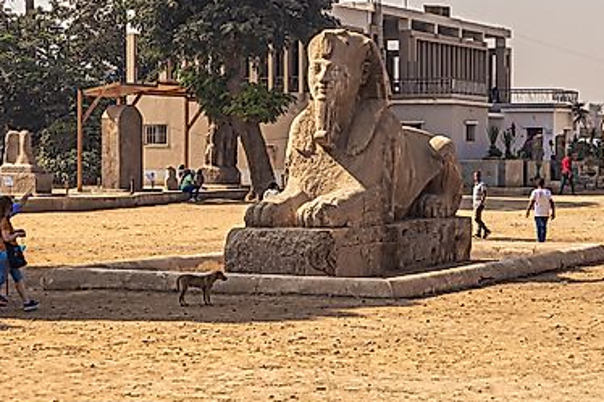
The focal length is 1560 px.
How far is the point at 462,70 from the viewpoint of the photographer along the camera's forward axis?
68.7 meters

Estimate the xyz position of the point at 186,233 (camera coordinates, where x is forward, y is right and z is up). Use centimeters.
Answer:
(2981, -220, -62)

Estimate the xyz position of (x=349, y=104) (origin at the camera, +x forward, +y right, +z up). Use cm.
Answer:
(1904, 58, 118)

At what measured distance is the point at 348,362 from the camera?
41.1ft

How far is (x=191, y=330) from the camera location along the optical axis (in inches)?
569

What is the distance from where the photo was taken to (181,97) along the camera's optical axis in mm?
51609

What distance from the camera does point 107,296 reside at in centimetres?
1744

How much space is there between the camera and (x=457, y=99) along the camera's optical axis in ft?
195

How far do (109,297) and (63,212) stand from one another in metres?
20.3

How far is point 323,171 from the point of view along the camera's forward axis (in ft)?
61.3

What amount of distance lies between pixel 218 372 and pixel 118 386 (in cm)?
97

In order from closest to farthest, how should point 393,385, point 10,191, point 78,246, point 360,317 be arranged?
1. point 393,385
2. point 360,317
3. point 78,246
4. point 10,191

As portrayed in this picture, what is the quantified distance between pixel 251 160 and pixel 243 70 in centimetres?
353

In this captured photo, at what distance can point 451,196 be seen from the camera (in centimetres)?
2041

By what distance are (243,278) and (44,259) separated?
6.87 meters

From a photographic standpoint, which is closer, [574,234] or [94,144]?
[574,234]

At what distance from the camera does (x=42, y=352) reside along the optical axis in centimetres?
1307

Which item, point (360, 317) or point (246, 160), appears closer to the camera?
point (360, 317)

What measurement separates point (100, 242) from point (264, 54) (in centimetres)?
2085

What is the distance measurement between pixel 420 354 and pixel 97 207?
86.7ft

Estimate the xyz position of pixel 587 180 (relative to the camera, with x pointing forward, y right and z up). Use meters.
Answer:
(58.86, 10.50, 0.80)

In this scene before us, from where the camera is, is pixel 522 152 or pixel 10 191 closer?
pixel 10 191

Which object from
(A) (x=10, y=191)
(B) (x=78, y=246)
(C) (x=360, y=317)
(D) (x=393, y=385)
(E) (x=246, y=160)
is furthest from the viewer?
(E) (x=246, y=160)
